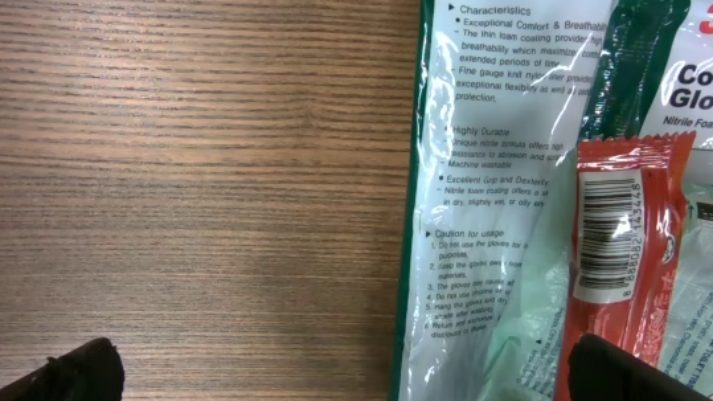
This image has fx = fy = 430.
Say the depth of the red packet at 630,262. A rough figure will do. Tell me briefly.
10 cm from the camera.
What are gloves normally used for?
Protecting the hands
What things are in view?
Glove pack, red packet, another clear plastic pack, wooden surface
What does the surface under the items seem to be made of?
Wood, or a wood-look material
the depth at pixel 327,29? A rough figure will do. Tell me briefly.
It's about 14 cm away.
